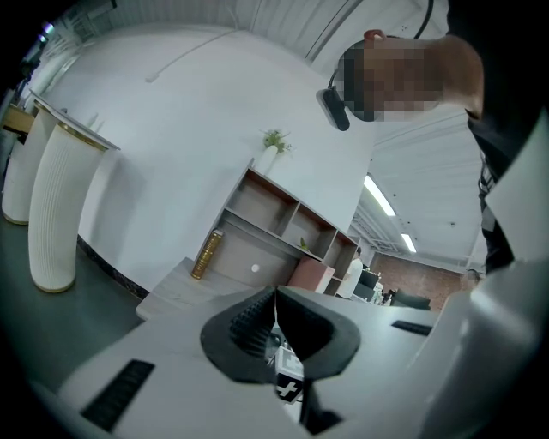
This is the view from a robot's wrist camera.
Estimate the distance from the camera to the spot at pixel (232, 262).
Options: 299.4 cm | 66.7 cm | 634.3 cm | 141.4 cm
66.7 cm
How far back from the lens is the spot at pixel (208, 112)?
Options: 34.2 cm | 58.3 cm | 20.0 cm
58.3 cm
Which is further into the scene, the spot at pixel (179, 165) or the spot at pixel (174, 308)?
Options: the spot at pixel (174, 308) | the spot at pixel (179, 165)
the spot at pixel (179, 165)
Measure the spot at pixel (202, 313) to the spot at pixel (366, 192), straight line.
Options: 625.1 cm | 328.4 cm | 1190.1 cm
328.4 cm
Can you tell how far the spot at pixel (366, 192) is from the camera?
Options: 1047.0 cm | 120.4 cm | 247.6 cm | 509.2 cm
247.6 cm
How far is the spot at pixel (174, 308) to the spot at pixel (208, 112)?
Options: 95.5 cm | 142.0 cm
95.5 cm
